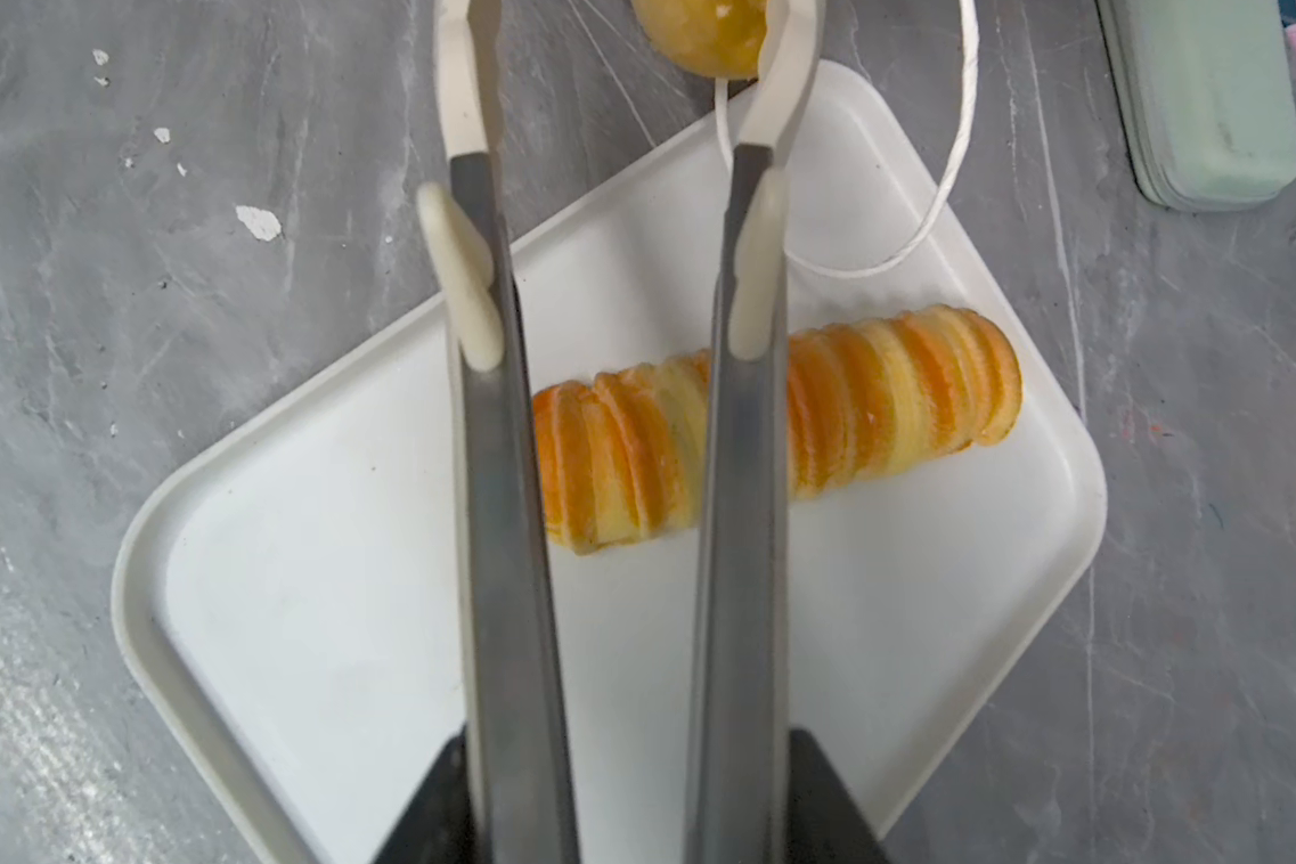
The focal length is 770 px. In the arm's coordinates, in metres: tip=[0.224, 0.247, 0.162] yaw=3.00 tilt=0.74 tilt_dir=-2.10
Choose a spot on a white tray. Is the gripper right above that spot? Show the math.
White tray: pixel (282, 589)
Where the gripper would land: (456, 614)
Error right in the image ~ -0.050 m
Error up in the image ~ 0.008 m
Image right, in the arm's axes = (cos(yaw), sin(yaw)) = (cos(3.00), sin(3.00)) = (-0.990, 0.141)
Image up, in the arm's axes = (-sin(yaw), cos(yaw)) = (-0.141, -0.990)
Move = error right * image right + error up * image up = -0.050 * (-0.990, 0.141) + 0.008 * (-0.141, -0.990) = (0.048, -0.015) m
Goal = tip + move = (0.224, 0.247) + (0.048, -0.015) = (0.272, 0.232) m
Length of the move = sqrt(0.048**2 + (-0.015)**2) = 0.050 m
Lined up (within 0.02 m)? 0.050 >= 0.02, so no
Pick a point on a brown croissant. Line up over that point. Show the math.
Brown croissant: pixel (905, 390)
Where the gripper would land: (456, 614)
Error right in the image ~ 0.145 m
Error up in the image ~ 0.065 m
Image right, in the arm's axes = (cos(yaw), sin(yaw)) = (cos(3.00), sin(3.00)) = (-0.990, 0.141)
Image up, in the arm's axes = (-sin(yaw), cos(yaw)) = (-0.141, -0.990)
Move = error right * image right + error up * image up = 0.145 * (-0.990, 0.141) + 0.065 * (-0.141, -0.990) = (-0.153, -0.044) m
Goal = tip + move = (0.224, 0.247) + (-0.153, -0.044) = (0.071, 0.203) m
Length of the move = sqrt((-0.153)**2 + (-0.044)**2) = 0.159 m
Lined up before the move (within 0.02 m)? 0.159 >= 0.02, so no
